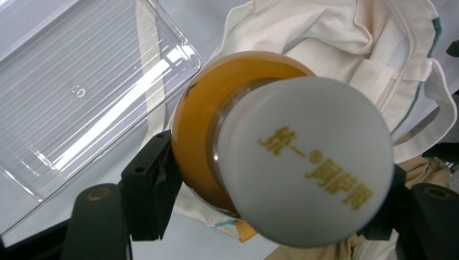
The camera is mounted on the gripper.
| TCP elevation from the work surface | 20 cm |
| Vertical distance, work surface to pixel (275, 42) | 7 cm |
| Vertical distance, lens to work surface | 30 cm |
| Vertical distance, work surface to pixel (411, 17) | 8 cm |
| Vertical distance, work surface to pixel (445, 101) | 8 cm |
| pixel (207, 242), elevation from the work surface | 0 cm |
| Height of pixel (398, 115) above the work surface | 8 cm |
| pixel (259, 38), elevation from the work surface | 7 cm |
